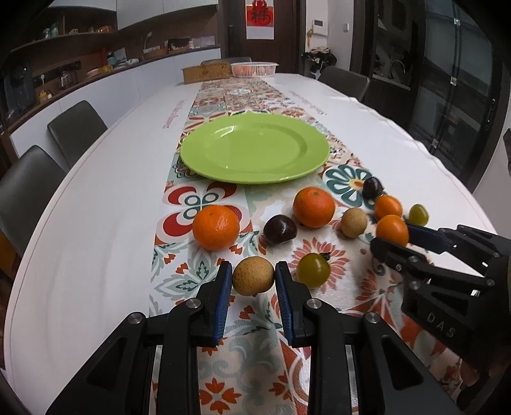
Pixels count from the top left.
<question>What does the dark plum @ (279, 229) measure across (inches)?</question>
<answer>1.2</answer>
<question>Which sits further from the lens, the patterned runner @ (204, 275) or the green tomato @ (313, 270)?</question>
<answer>patterned runner</answer>
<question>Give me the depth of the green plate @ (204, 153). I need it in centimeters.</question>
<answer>26.4</answer>
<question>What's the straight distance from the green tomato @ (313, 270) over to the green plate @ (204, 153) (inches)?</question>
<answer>8.5</answer>
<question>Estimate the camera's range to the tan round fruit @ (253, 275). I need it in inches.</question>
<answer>4.5</answer>
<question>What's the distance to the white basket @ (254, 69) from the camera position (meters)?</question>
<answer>0.823</answer>
